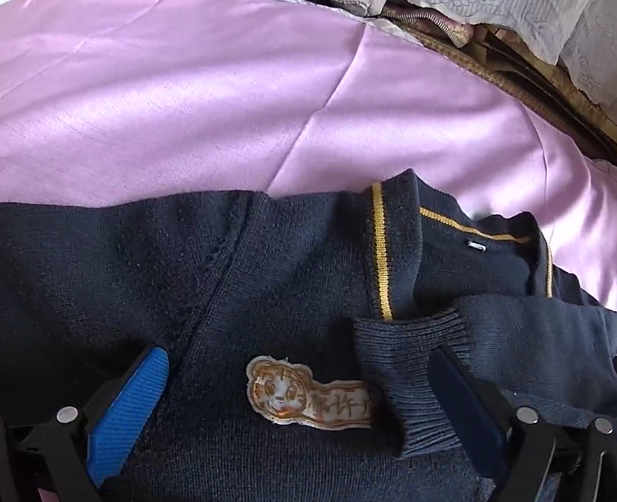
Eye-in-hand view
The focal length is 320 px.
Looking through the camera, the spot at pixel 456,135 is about 25 cm away.
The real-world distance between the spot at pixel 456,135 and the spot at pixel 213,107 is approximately 21 cm.
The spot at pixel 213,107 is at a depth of 19 cm.
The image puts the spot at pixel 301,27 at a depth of 28 cm.
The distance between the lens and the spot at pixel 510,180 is 24 cm.
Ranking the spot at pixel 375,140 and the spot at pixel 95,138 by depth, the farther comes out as the spot at pixel 375,140.
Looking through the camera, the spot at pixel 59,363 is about 8 cm away.
